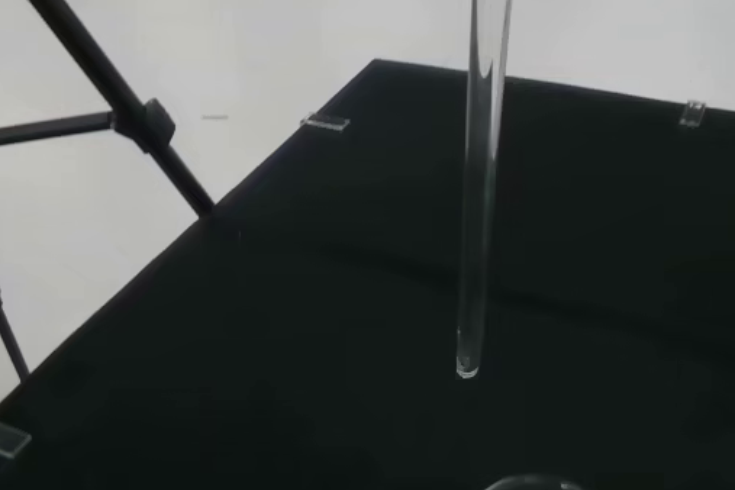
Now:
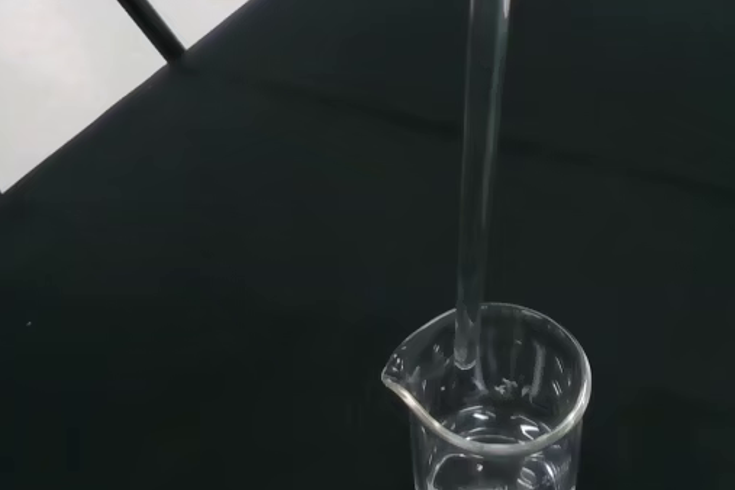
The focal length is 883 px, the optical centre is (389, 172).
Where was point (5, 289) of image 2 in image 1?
[62, 447]
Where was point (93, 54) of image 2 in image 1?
[87, 175]
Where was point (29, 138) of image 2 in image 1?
[24, 260]
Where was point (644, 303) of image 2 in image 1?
[654, 458]
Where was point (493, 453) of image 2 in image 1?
out of view
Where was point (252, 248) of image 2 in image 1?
[291, 405]
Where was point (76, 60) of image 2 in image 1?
[70, 181]
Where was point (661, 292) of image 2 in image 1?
[669, 447]
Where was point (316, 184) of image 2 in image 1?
[346, 340]
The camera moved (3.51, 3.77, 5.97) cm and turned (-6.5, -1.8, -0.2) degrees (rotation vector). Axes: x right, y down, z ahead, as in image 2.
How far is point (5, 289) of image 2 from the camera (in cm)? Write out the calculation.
Same point in image 1: (62, 447)
Lens distortion: small
With the camera's turn undone = (62, 447) rotated by (6.5, 1.8, 0.2) degrees = (101, 337)
Parallax in x = 101 - 5 = 96 px
Pixels from centre = 101 - 389 = -288 px
Depth = (focal length · move right - pixels from centre · move ahead) / parallax = (883 · 3.51 - (-288) · 5.97) / 96 = (3099.33 - (-1719.36)) / 96 = 4818.69 / 96 = 50.2 cm
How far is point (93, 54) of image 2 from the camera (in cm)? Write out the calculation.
Same point in image 1: (87, 175)
Lens distortion: small
With the camera's turn undone = (87, 175) rotated by (6.5, 1.8, 0.2) degrees = (116, 74)
Parallax in x = 116 - 93 = 23 px
Pixels from centre = 116 - 389 = -273 px
Depth = (focal length · move right - pixels from centre · move ahead) / parallax = (883 · 3.51 - (-273) · 5.97) / 23 = (3099.33 - (-1629.81)) / 23 = 4729.14 / 23 = 205.6 cm
